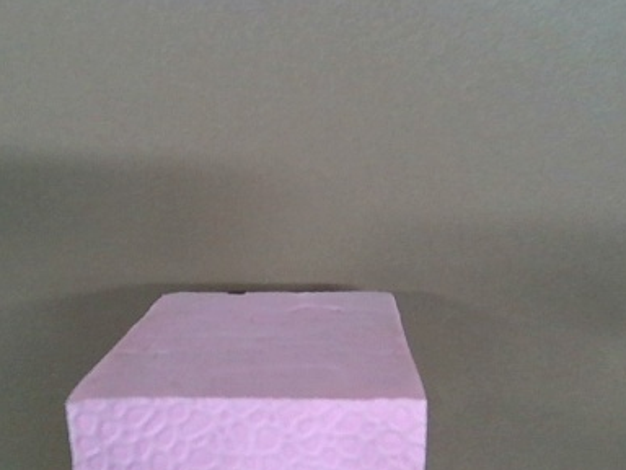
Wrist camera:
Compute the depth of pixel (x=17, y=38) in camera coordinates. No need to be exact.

Roughly 168 mm from the viewpoint.

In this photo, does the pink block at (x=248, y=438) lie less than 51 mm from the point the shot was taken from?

nope

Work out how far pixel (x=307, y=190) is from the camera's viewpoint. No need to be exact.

Pixel (x=307, y=190) sits about 174 mm away.

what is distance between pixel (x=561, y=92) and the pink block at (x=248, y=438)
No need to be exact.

It comes to 125 mm.

